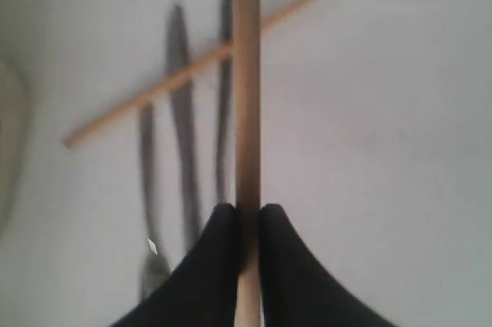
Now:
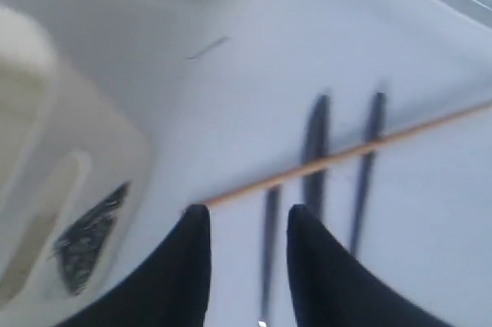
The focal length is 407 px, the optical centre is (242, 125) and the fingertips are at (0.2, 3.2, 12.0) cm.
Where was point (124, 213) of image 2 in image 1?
[1, 148]
